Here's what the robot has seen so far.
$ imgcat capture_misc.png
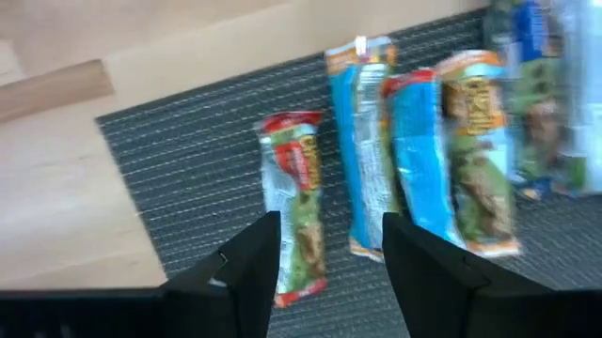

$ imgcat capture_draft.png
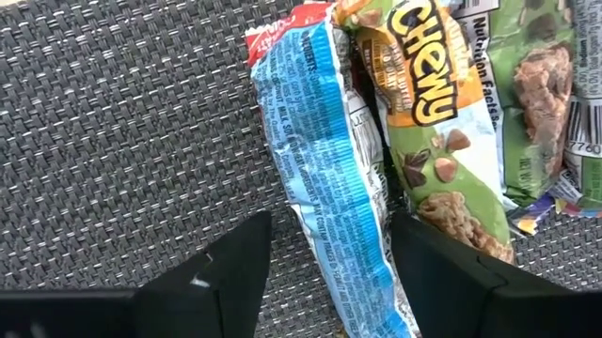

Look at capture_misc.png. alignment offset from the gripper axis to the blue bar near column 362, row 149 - right by 0.023 m, up by 0.007 m
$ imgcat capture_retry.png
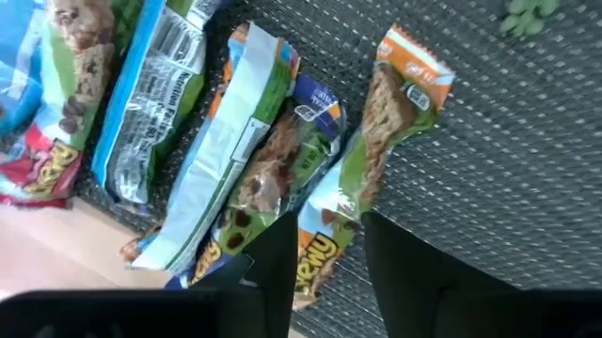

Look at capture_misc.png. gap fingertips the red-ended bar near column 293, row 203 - 0.083 m
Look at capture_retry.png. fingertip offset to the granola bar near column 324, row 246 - left by 0.001 m, down by 0.022 m, forward by 0.020 m
